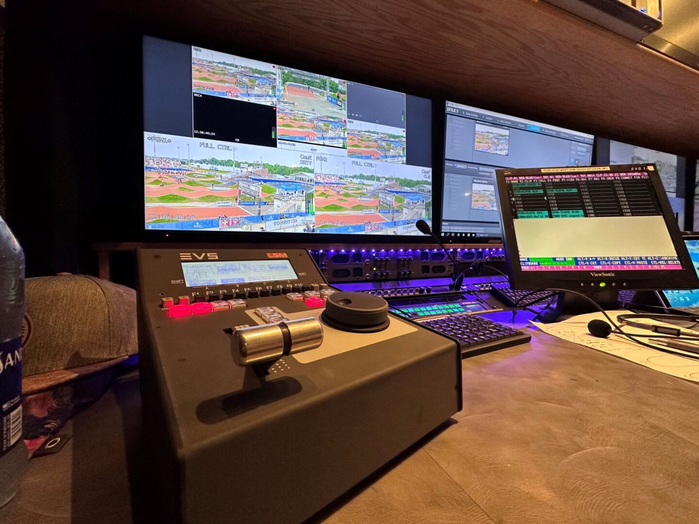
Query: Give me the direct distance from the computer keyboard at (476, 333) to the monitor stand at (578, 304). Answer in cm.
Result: around 32.7 centimeters
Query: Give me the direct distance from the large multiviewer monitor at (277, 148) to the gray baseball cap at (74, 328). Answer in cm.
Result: around 47.5 centimeters
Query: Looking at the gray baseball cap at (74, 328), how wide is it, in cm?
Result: around 15.8 centimeters
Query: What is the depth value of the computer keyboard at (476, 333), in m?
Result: around 0.581 meters
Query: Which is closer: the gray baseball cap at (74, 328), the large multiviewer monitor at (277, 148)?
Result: the gray baseball cap
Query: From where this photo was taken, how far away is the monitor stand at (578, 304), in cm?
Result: around 76.7 centimeters
